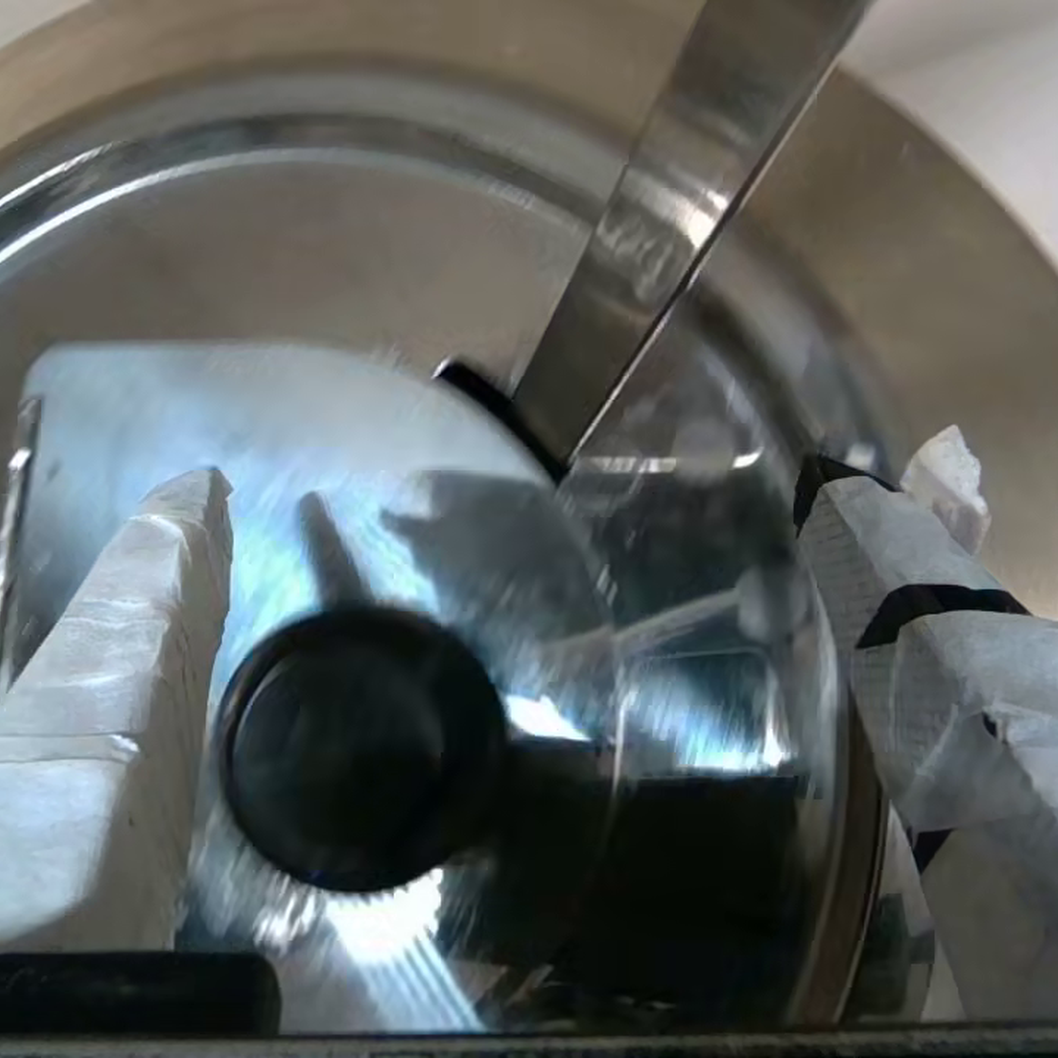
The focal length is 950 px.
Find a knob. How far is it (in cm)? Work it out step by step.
Location: (362, 751)
Endpoints: (232, 817), (489, 677)
Apparent span = sqrt((489 - 232)**2 + (817 - 677)**2) = 293 px
True span ~ 3.1 cm
Distance from the camera = focal length * true span / apparent span = 950 * 3.1 / 293 = 10.1 cm
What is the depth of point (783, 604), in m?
0.10
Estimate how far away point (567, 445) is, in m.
0.11
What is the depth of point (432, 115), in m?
0.17
